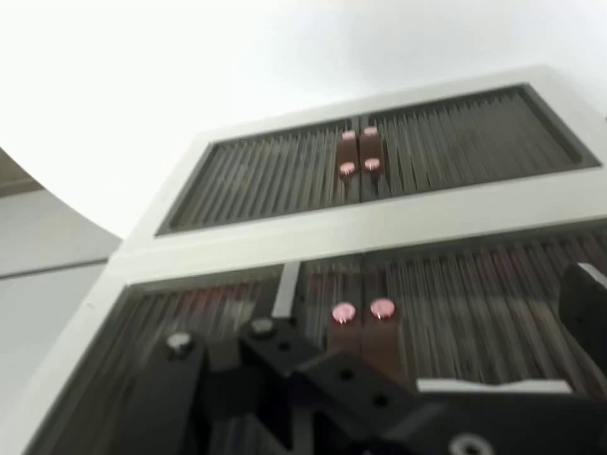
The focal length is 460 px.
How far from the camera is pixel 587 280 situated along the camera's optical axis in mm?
136

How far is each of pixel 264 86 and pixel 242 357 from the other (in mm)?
541

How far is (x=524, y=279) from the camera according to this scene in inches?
11.63

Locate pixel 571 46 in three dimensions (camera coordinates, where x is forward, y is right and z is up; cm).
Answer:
(53.7, 32.5, 22.0)

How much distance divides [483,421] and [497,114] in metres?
0.460

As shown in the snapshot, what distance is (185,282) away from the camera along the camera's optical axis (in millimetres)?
393

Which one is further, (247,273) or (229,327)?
(247,273)

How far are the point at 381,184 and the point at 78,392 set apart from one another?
0.288m

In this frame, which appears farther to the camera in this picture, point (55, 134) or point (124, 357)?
point (55, 134)

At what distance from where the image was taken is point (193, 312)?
0.365 metres

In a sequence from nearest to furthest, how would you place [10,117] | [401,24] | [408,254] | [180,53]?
1. [408,254]
2. [401,24]
3. [180,53]
4. [10,117]

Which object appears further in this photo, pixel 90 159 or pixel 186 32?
pixel 90 159

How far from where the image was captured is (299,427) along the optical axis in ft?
0.331

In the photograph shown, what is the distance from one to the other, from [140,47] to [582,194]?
1.738 feet

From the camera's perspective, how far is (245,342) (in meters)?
0.114

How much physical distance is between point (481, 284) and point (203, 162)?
38.2 cm

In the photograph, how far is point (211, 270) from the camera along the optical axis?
0.392 m

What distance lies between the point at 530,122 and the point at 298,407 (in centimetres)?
44.0

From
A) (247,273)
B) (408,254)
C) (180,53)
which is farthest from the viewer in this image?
(180,53)

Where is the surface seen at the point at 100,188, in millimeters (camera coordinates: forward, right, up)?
(731, -305, 60)

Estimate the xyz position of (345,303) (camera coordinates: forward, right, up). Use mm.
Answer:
(314, 29, -52)

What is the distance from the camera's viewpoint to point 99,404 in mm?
314

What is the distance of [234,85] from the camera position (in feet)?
2.012
